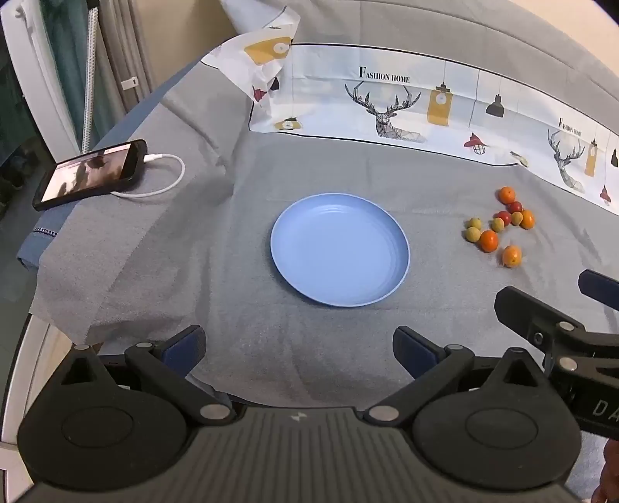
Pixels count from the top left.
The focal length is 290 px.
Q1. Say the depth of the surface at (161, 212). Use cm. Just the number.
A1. 28.1

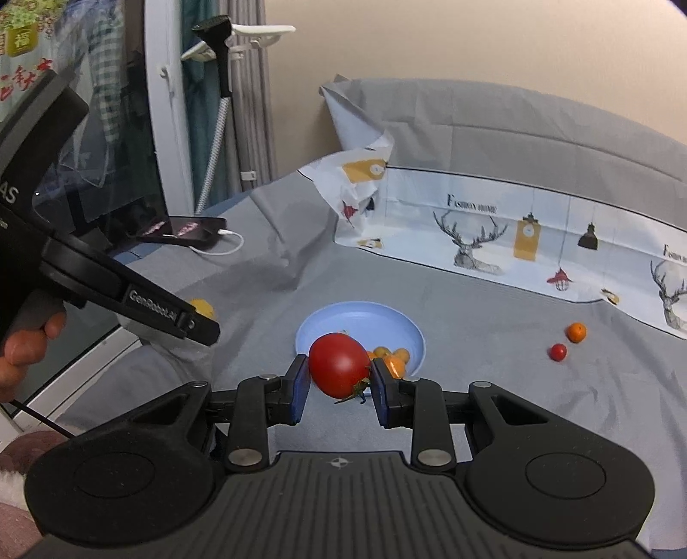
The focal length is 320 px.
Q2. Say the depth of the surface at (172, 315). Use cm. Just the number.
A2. 15.3

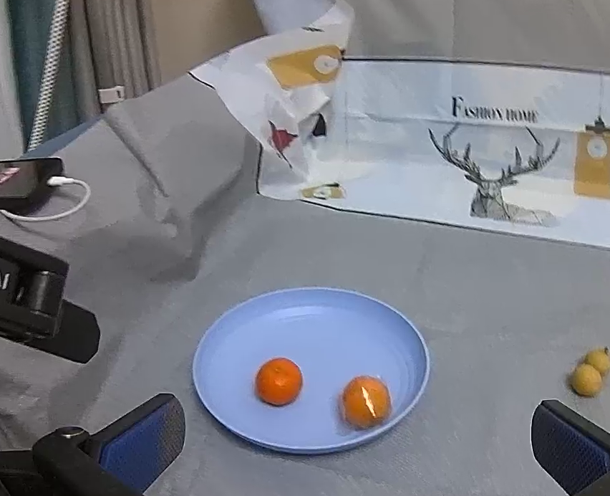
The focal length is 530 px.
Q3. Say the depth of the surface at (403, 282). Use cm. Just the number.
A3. 57.0

